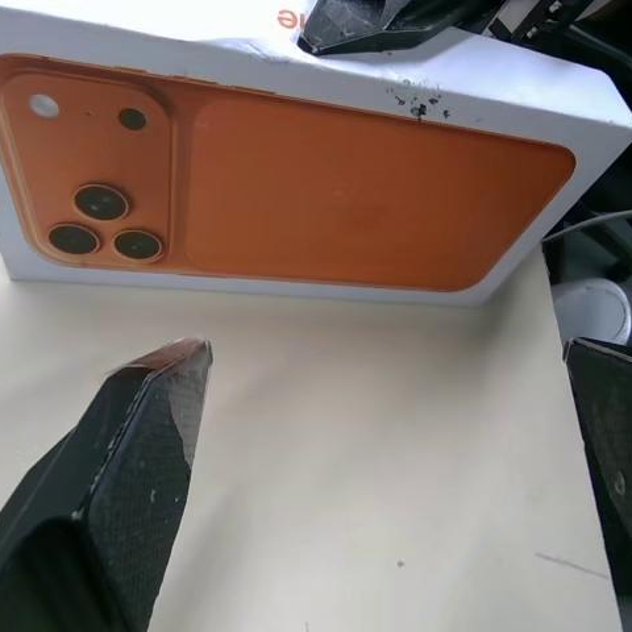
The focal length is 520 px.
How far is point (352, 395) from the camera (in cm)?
17.9
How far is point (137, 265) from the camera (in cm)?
16.9
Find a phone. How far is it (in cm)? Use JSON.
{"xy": [142, 171], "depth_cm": 13.8}
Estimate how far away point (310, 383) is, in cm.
17.8
